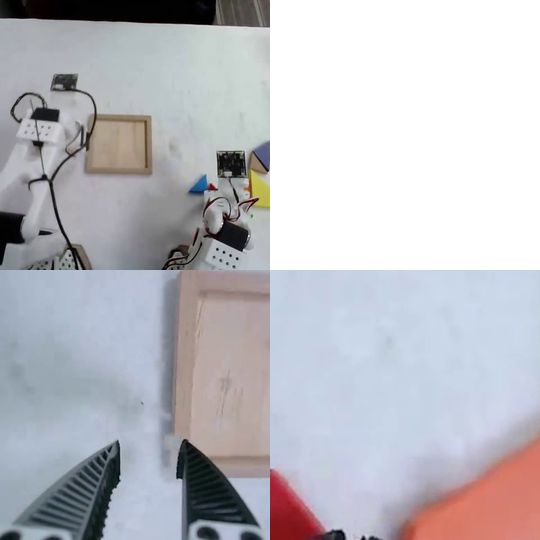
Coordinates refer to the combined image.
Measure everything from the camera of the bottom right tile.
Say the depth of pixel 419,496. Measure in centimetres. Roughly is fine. About 14 cm.
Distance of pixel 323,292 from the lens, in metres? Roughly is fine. About 0.15 m from the camera.
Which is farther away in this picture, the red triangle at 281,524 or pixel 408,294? Pixel 408,294 is the farther one.
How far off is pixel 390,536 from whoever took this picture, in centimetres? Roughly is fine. About 14 cm.
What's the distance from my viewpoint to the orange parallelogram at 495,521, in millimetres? Its depth is about 138 mm.
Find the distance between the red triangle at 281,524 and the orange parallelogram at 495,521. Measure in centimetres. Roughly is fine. Estimated: 5 cm.
